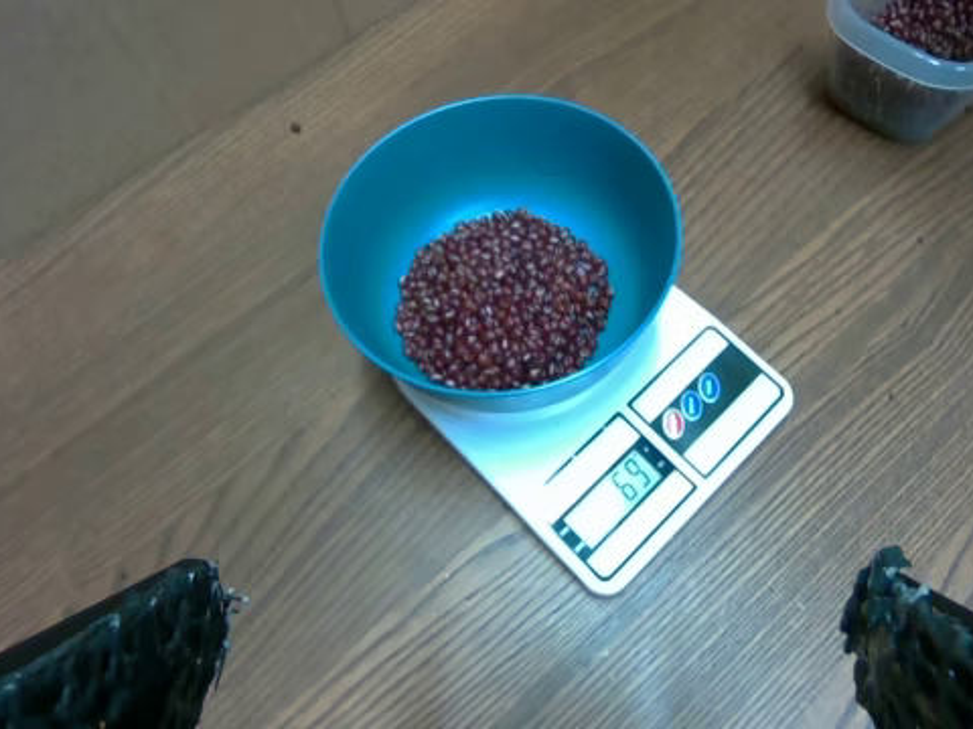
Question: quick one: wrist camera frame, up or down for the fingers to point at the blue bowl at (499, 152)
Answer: up

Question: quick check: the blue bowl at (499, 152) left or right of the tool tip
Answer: left

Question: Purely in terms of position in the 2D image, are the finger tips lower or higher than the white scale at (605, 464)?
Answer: Lower.

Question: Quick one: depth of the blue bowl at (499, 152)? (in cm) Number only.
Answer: 35.9

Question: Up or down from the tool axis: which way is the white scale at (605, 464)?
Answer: down

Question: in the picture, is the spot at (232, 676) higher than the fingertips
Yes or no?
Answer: No.

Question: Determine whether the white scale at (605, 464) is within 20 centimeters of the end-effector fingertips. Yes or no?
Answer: No.

